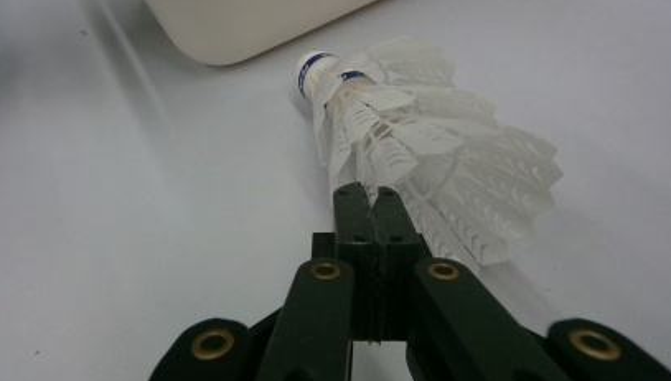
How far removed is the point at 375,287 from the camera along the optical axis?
3.11 inches

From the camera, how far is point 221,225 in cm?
15.5

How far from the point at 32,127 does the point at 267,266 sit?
0.17m

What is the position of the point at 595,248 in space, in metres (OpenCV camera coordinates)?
(0.097, 0.021, 0.133)

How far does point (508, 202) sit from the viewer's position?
0.12m

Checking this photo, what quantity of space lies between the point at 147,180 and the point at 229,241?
0.06 meters

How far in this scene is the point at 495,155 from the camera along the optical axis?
116 mm

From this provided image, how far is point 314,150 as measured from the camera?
17.3 cm

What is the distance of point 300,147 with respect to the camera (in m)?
0.18

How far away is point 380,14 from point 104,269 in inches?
8.43

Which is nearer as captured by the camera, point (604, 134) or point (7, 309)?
point (7, 309)

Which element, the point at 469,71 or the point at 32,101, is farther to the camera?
the point at 32,101

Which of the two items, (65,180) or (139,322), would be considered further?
(65,180)

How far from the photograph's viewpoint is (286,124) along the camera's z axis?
7.32 inches

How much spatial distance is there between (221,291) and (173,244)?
32mm

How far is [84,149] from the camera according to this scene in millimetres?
191

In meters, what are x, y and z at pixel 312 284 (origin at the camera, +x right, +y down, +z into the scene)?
(-0.004, 0.018, 0.068)

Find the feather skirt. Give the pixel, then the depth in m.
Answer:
[411, 134], 0.110 m
